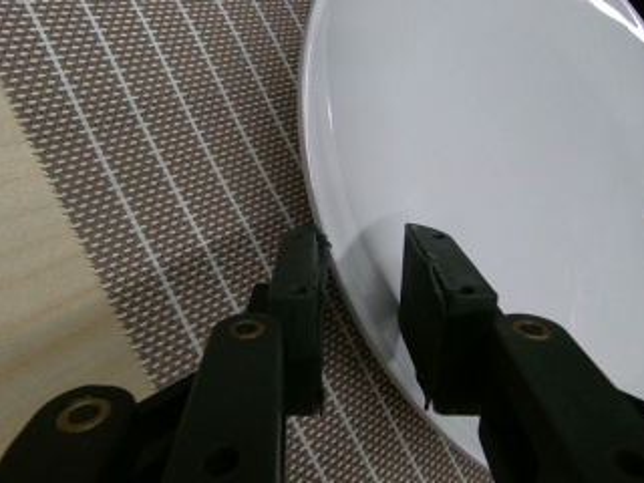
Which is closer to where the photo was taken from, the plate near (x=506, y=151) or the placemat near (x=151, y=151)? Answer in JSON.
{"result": "placemat"}
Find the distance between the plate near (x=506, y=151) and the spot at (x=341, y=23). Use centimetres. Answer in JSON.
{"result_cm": 8.3}
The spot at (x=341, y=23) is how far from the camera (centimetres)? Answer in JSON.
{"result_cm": 12.1}
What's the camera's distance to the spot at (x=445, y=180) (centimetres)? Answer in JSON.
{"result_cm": 14.6}
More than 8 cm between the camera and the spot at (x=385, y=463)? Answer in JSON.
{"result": true}
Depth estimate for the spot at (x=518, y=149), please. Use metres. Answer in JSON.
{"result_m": 0.169}
